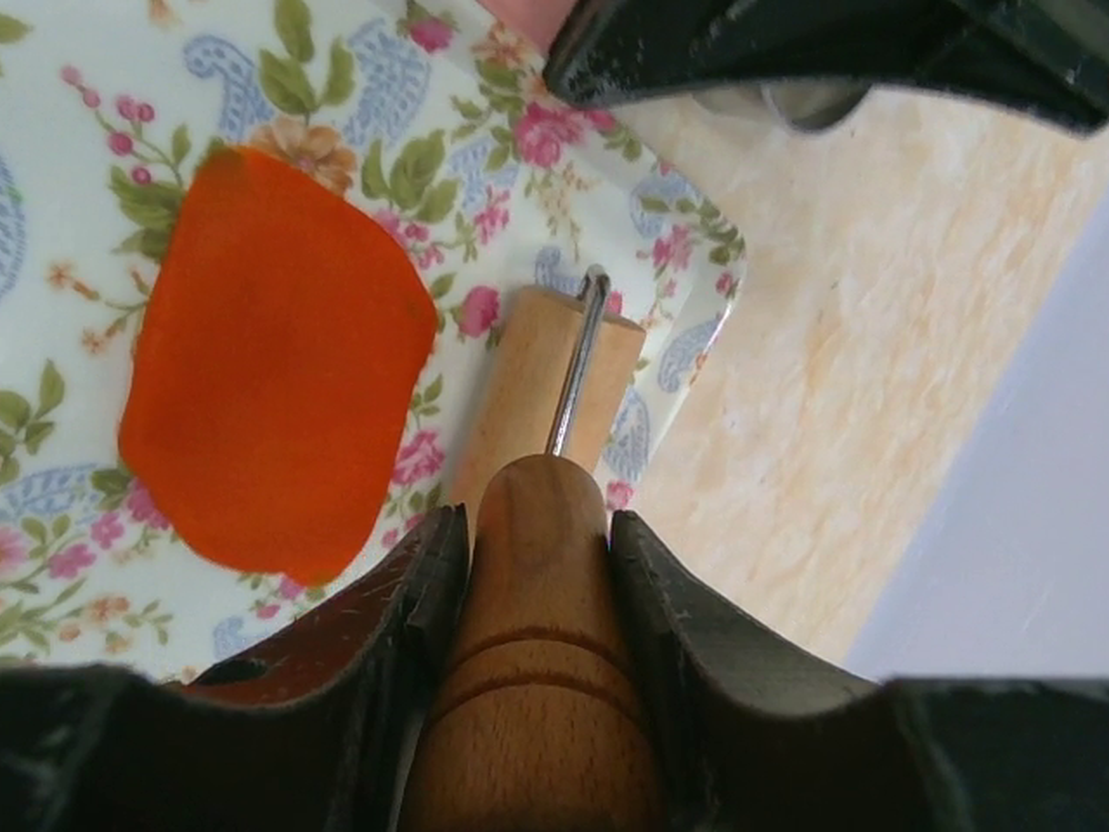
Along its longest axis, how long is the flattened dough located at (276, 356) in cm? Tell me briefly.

About 10.5 cm.

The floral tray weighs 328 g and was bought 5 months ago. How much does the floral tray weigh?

The floral tray weighs 328 g.

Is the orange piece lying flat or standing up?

The orange piece is lying flat.

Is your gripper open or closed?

It is closed around a wooden handle.

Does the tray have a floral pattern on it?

Yes, the tray is decorated with flowers and leaves.

